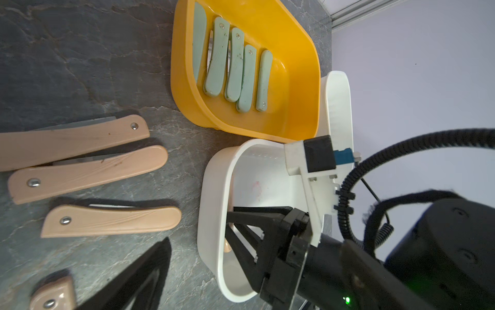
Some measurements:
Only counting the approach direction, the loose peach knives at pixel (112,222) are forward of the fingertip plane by 0.05 m.
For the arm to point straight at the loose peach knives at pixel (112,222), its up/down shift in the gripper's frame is 0.03 m down.
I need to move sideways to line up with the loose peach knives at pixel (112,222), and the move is 0.12 m left.
